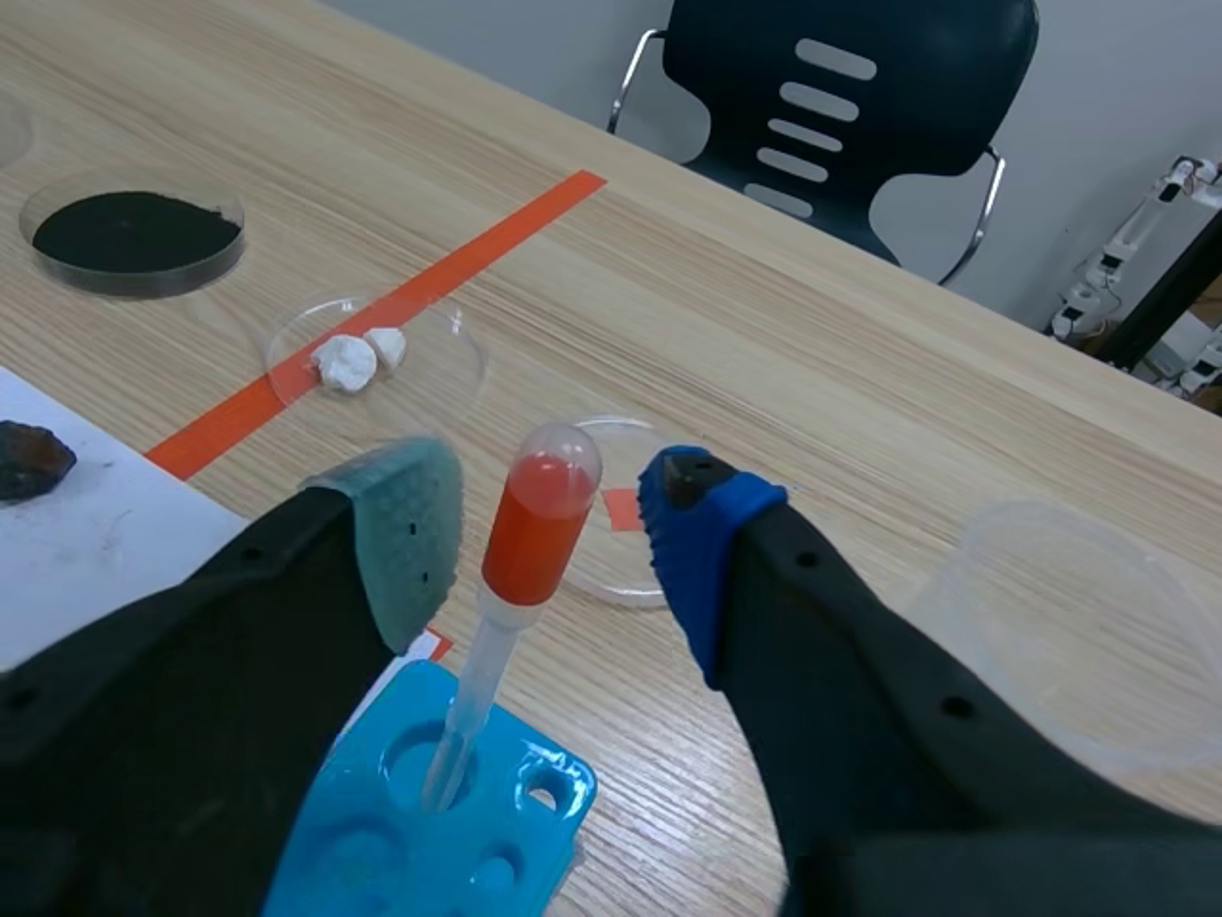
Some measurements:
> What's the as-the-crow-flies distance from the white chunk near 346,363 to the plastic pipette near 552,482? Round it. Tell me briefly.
Roughly 9 inches in a straight line.
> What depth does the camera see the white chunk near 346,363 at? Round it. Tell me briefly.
Roughly 12 inches.
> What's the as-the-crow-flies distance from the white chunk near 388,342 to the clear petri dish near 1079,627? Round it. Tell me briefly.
They're about 13 inches apart.
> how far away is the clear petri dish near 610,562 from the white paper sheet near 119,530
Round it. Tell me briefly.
Roughly 7 inches in a straight line.
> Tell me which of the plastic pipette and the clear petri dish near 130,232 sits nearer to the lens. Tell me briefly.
Looks like the plastic pipette.
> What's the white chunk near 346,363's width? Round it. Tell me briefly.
Around 1 inch across.
